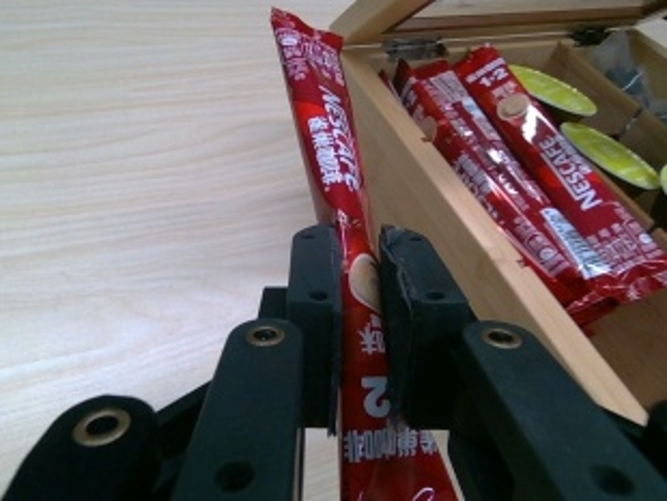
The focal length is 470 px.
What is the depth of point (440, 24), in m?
0.248
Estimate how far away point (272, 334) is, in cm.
7.2
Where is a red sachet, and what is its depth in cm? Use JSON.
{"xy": [646, 272], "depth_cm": 18.4}
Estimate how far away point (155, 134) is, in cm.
29.5
